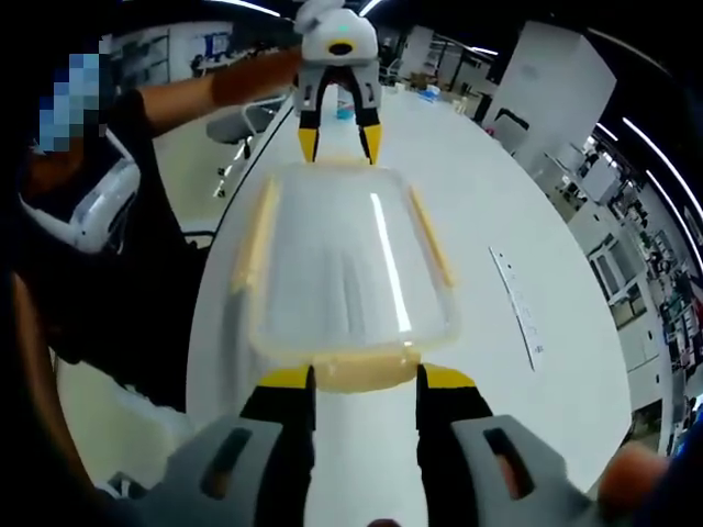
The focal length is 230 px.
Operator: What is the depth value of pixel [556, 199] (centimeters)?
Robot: 249.3 cm
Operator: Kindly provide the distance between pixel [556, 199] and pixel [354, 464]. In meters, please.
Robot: 3.937 m
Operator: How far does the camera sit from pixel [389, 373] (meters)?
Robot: 0.123 m
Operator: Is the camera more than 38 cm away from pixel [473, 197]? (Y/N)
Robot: Y
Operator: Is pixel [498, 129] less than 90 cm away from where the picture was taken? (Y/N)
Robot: N
